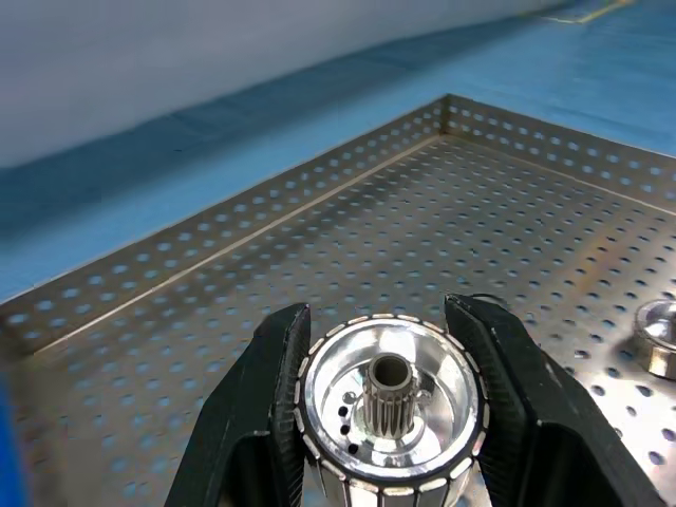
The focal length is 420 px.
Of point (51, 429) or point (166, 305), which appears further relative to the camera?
point (166, 305)

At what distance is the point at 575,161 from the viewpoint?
0.34 metres

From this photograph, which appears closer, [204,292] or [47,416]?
[47,416]

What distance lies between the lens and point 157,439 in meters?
0.20

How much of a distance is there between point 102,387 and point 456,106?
1.210ft

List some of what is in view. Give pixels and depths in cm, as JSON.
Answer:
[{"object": "metal roller", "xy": [389, 407], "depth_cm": 7.4}]

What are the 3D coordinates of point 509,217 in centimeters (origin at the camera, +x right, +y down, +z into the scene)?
(12.8, -2.9, 31.0)

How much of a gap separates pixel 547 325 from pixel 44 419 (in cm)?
27.0

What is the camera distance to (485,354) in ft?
0.26

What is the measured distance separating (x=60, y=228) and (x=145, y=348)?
177mm

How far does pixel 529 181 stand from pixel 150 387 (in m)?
0.32

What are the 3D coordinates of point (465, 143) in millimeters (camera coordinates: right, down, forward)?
(123, -109, 401)

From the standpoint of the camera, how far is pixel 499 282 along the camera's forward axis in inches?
10.28

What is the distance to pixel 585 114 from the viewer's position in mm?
453

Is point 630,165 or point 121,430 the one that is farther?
point 630,165

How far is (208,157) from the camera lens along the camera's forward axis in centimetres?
42.4

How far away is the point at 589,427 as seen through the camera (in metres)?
0.06

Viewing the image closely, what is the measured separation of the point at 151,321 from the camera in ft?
0.84
